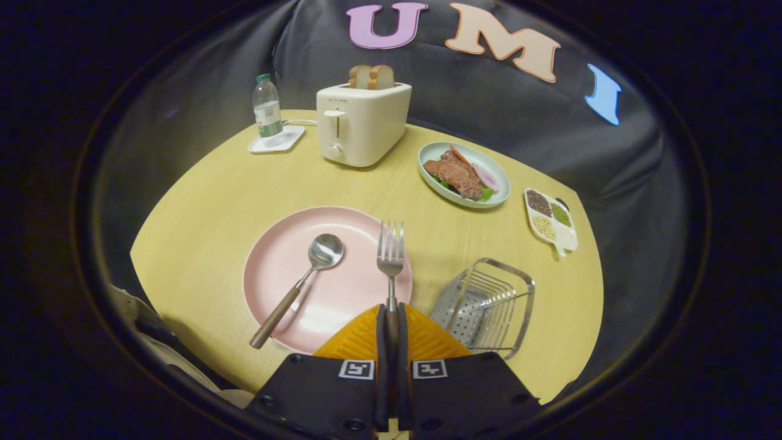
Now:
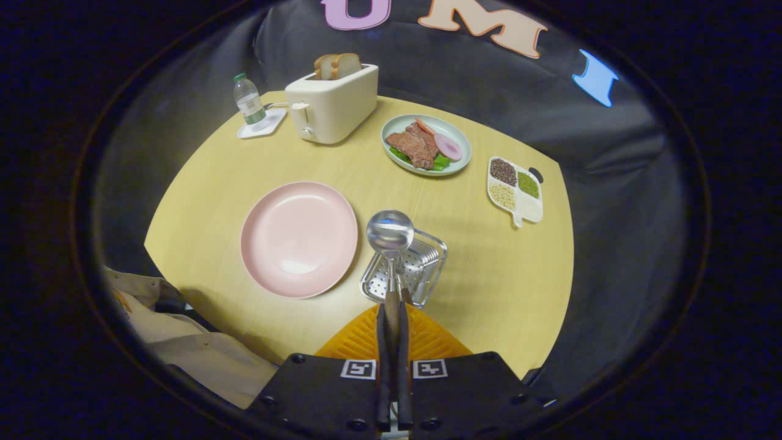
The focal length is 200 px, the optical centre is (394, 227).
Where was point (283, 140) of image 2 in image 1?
[301, 160]
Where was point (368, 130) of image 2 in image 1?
[400, 156]
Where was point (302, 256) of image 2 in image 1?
[329, 301]
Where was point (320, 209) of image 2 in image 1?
[353, 241]
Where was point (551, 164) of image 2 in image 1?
[570, 193]
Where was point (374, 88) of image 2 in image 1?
[406, 108]
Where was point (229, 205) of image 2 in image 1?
[231, 227]
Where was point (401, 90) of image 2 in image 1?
[421, 120]
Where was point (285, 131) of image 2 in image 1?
[303, 150]
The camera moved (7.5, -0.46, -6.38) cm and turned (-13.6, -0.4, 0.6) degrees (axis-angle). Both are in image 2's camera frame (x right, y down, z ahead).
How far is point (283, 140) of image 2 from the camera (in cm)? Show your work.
Match in image 1: (301, 160)
Lens distortion: too large to triangulate
Estimated depth: about 38.9 cm
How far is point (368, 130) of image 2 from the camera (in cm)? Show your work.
Match in image 1: (400, 156)
Lens distortion: too large to triangulate
Estimated depth: about 42.3 cm
